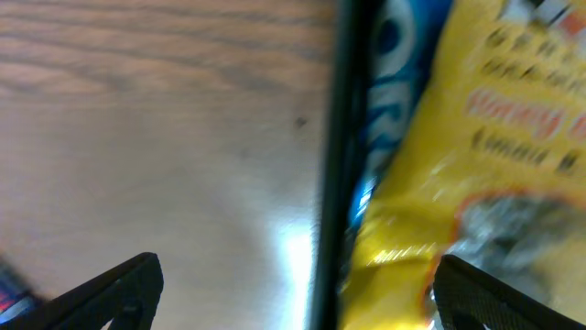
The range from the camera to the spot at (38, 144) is 8.3 inches.
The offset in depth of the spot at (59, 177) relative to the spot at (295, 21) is 2.5 inches.
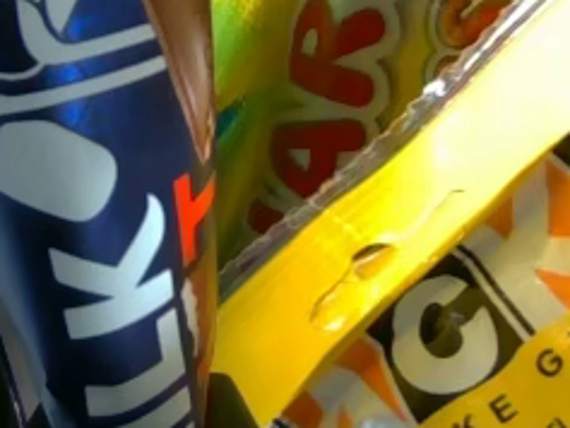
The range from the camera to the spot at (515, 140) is 4.3 inches.
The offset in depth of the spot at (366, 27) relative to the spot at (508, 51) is 1.0 inches.
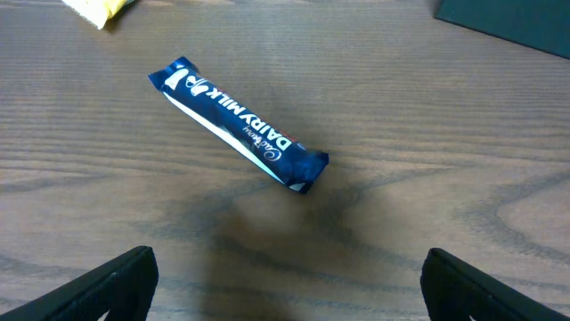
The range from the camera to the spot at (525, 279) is 7.2 inches.
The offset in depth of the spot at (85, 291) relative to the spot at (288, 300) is -4.3 inches.
